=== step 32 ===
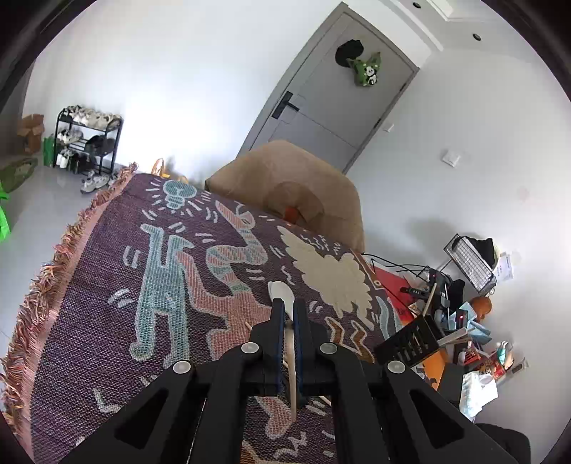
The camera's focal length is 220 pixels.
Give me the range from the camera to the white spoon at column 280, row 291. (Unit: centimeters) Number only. 34.6
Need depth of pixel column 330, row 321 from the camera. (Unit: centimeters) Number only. 38.0
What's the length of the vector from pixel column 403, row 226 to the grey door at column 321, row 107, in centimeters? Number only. 105.9
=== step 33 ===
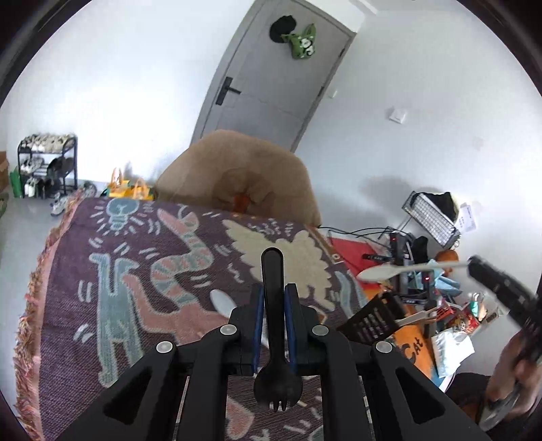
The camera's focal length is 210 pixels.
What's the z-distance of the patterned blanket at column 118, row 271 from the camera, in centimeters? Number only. 27.0
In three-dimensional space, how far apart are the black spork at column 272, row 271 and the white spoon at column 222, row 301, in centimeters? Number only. 22.9
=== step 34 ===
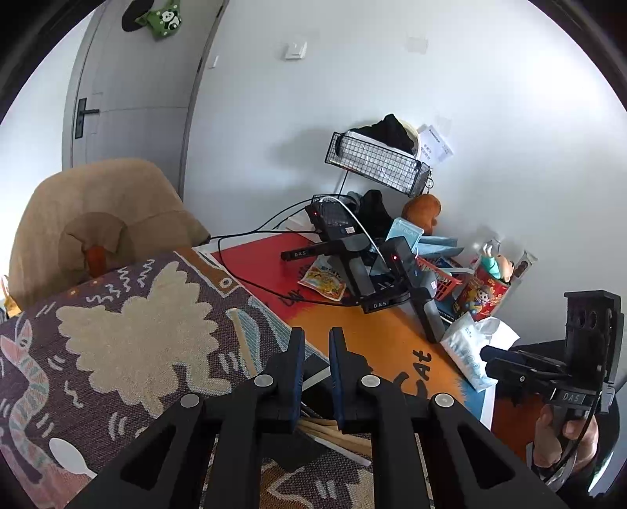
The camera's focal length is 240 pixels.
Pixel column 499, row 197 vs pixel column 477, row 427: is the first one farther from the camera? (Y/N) Y
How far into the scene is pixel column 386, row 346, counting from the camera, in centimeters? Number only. 39.7
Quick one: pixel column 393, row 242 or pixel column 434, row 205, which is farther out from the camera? pixel column 434, row 205
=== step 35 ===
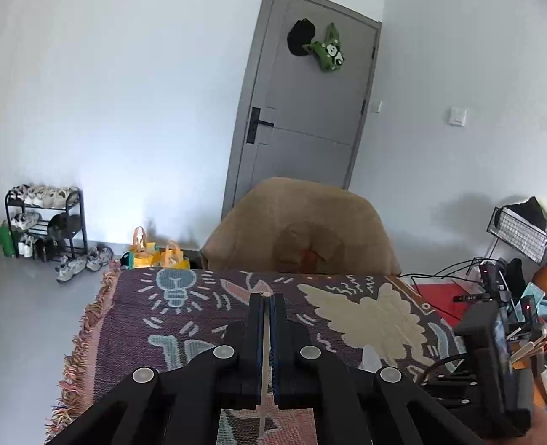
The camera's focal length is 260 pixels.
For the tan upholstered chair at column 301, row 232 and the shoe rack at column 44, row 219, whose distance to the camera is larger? shoe rack
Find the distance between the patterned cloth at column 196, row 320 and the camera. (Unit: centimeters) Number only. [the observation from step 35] 38.2
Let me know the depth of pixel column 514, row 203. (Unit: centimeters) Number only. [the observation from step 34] 46.2
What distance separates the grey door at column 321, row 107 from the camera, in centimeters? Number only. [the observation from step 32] 140.8
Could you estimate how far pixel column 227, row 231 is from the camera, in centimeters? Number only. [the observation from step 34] 125.6
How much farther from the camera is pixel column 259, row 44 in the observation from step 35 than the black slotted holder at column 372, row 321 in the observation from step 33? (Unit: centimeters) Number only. 104.6
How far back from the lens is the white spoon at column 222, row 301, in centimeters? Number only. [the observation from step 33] 30.9
